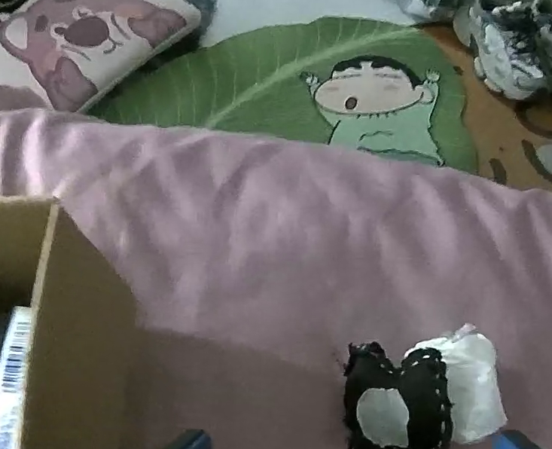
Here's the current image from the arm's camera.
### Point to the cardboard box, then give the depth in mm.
(74, 285), 172 millimetres

